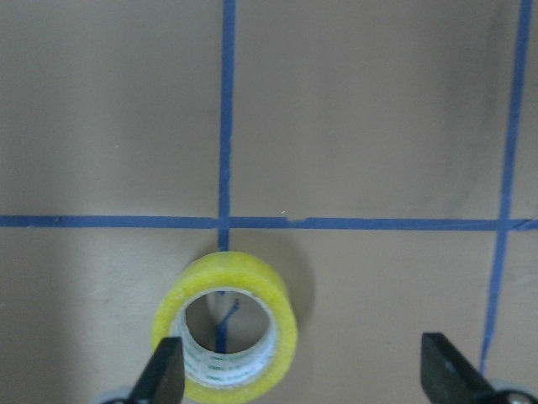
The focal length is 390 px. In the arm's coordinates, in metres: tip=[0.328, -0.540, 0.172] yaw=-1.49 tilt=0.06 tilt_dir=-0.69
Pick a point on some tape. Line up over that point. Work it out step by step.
Tape: at (236, 378)
Going straight down, the gripper lands at: (277, 258)
Gap right in the picture: about -0.036 m
Gap up in the picture: about -0.089 m
Picture right, in the arm's axes = (cos(yaw), sin(yaw)) = (cos(-1.49), sin(-1.49)) = (0.081, -0.997)
Picture up, in the arm's axes = (-sin(yaw), cos(yaw)) = (0.997, 0.081)
Move = gap right * picture right + gap up * picture up = -0.036 * (0.081, -0.997) + (-0.089) * (0.997, 0.081) = (-0.092, 0.029) m
New position = tip + move = (0.328, -0.540) + (-0.092, 0.029) = (0.236, -0.511) m
Length of the move = sqrt((-0.092)^2 + 0.029^2) = 0.096 m
Lined up before the move (within 0.02 m)? 0.096 >= 0.02, so no
